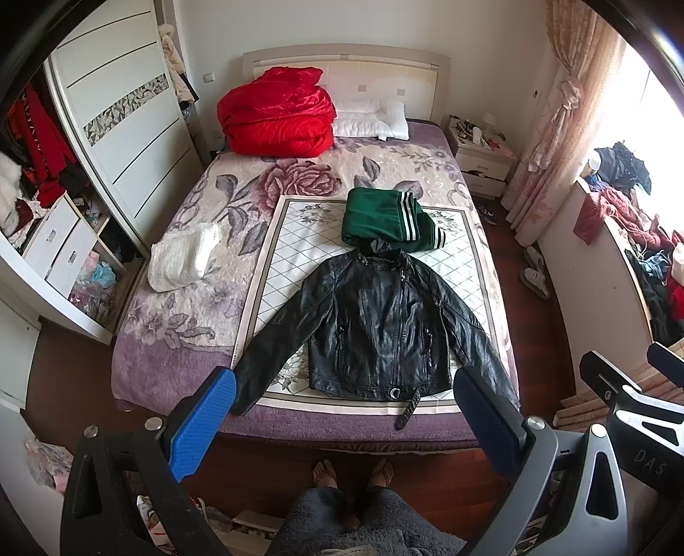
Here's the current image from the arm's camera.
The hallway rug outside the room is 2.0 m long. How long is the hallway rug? The hallway rug is 2.0 m long.
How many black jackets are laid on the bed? There is one black jacket on the bed.
How far into the scene is the white knit garment at (x=184, y=256), counting from the camera in m? 0.686
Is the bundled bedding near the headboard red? Yes, it is red.
How far is the red quilt at (x=278, y=115) to the white knit garment at (x=184, y=256) in m? 0.644
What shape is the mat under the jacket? Rectangular
What is the Euclidean distance between the black leather jacket at (x=380, y=325) and the white quilted mat at (x=282, y=273) in m? 0.306
Guess how far the folded green garment at (x=384, y=217) is from the lens. Answer in m. 0.777
